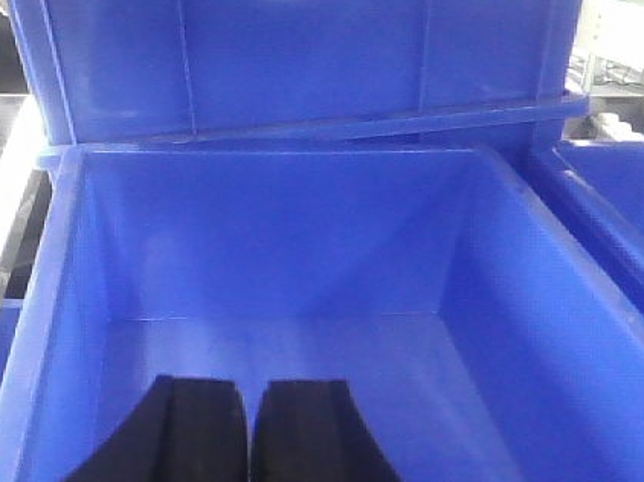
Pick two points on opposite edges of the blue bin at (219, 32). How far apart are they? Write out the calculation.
Physical size ~ 42.9 cm
Opposite edges: (17, 32), (573, 32)
Apparent size = 573 - 17 = 556 px
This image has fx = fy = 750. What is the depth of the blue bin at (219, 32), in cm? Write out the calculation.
Distance from the camera = focal length * physical size / apparent size = 750 * 42.9 / 556 = 57.9 cm
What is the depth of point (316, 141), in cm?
61.7
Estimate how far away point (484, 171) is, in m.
0.59
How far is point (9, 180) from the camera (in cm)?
83.6
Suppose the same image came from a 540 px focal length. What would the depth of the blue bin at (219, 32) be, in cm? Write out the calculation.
Distance from the camera = focal length * physical size / apparent size = 540 * 42.9 / 556 = 41.7 cm
